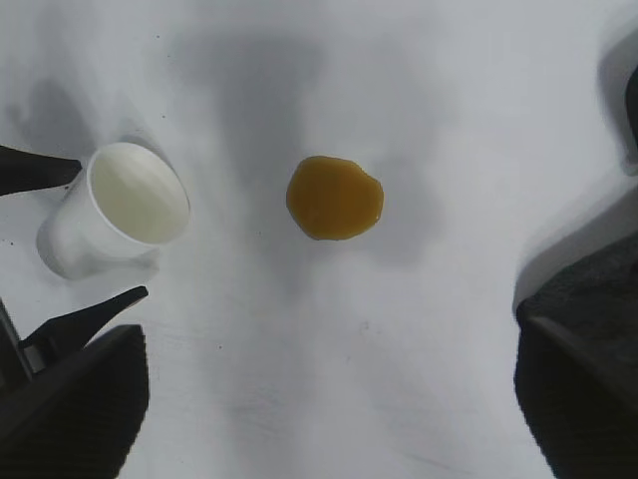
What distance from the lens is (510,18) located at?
276mm

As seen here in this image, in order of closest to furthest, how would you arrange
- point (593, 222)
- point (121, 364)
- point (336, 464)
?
point (121, 364) → point (593, 222) → point (336, 464)

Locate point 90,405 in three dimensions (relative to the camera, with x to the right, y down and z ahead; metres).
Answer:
(-0.040, 0.031, 0.090)

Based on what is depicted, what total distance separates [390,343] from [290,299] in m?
0.066

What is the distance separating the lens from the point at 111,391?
0.097 metres

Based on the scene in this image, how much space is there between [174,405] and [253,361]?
67 millimetres

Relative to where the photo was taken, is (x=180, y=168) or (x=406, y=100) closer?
(x=406, y=100)

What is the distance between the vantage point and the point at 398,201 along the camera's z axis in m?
0.294

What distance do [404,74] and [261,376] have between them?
202 millimetres

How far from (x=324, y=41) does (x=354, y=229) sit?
11.6cm

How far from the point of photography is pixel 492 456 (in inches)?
10.83

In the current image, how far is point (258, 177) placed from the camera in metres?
0.324

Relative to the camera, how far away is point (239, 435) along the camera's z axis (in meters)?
0.326

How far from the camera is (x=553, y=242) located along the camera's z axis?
26.7cm

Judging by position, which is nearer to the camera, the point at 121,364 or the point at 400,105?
the point at 121,364

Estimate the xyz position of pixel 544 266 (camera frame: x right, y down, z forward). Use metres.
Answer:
(0.116, 0.020, 0.268)

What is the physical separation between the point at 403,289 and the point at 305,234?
6.8 centimetres

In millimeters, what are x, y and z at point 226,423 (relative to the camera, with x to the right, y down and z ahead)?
(-61, 125, 329)

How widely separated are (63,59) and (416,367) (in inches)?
12.75

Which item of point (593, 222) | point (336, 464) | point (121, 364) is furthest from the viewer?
point (336, 464)

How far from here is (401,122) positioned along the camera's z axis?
0.966 feet

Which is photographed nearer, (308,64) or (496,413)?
(496,413)

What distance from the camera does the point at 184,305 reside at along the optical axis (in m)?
0.341
